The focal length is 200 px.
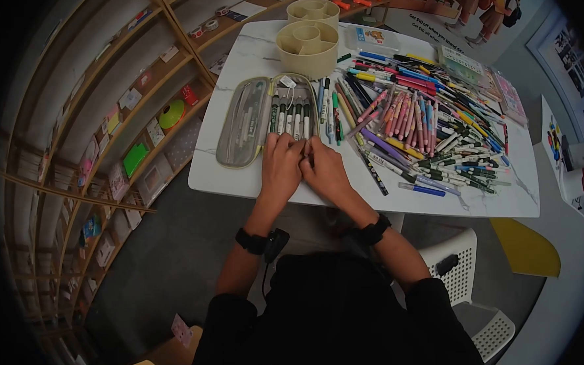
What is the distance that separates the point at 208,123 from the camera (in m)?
0.455

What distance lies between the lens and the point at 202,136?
0.451 m

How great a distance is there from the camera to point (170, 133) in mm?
874

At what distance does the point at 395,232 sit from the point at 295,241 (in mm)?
274

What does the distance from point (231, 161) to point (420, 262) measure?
423 millimetres

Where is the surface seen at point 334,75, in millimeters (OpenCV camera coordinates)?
(104, -271, 450)

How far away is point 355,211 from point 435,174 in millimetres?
230

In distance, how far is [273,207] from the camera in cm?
34.2

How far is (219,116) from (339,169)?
0.315 metres

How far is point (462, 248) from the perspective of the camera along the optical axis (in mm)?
581

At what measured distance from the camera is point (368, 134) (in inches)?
15.57

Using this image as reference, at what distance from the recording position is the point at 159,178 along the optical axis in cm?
112.5

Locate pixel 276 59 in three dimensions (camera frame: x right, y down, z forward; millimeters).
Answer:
(-48, -345, 492)

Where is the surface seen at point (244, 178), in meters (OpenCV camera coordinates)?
(-0.098, -0.008, 0.415)

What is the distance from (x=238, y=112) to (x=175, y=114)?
0.697 metres

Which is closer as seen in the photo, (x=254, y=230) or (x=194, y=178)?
(x=254, y=230)

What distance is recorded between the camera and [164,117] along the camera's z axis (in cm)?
88.1

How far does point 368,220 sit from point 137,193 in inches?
56.52

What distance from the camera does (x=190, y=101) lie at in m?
0.869
